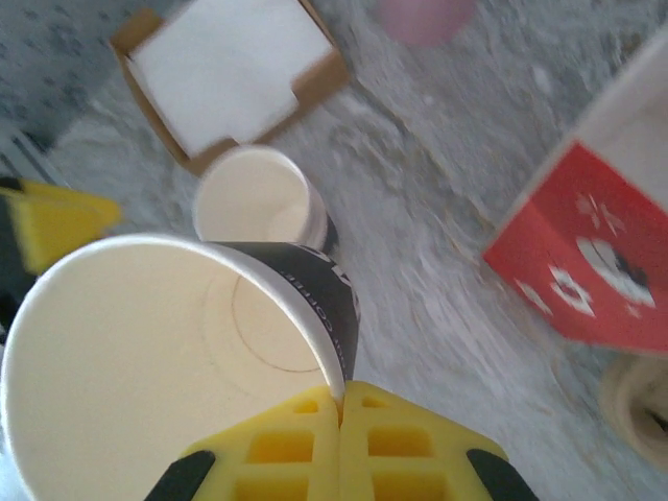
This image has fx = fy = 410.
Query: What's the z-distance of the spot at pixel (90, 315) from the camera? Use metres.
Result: The camera is 0.116 metres from the spot at pixel (90, 315).
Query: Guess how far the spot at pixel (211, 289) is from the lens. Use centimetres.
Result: The spot at pixel (211, 289) sits about 15.9 centimetres away.
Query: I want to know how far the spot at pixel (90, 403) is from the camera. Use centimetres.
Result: The spot at pixel (90, 403) sits about 11.9 centimetres away.
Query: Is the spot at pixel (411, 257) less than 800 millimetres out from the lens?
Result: yes
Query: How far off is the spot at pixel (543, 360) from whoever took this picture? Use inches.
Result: 14.7 inches, roughly.
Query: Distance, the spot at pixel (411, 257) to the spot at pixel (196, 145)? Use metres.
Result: Straight line: 0.273 metres.
